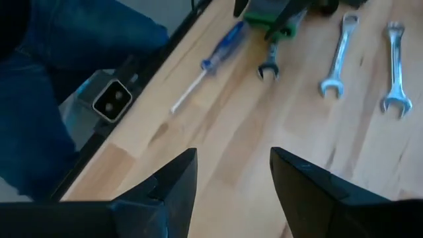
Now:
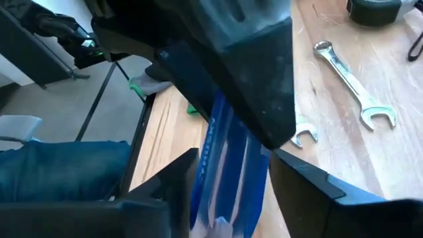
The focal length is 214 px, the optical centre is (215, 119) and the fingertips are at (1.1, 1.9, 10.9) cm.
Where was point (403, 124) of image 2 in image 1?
[409, 119]
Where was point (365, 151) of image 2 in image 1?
[368, 123]
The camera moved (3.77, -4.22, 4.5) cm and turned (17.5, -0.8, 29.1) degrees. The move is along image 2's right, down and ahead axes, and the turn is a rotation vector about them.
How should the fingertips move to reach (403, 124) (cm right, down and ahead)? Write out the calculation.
Same point in image 1: (409, 119)
Lens distortion: small
With the camera's turn undone = (409, 119) rotated by (-17.5, 0.8, -29.1) degrees = (402, 87)
Parallax in y = 87 − 124 = -37 px
Pixels from centre = 87 − 119 = -32 px
Depth = (focal length × move down − pixels from centre × move ahead) ÷ parallax = (214 × (-4.22) − (-32) × 4.5) ÷ (-37) = (-903.08 − (-144)) ÷ (-37) = -759.08 ÷ (-37) = 20.5 cm
Right of the camera ≈ 18.2 cm
Down from the camera ≈ 0.5 cm
From the fingertips = (right, down, depth) − fingertips = (18.2, 0.5, 20.5) − (1.1, 1.9, 10.9) = (17.1, -1.4, 9.6) cm
Would closing now pinch that exact spot? no
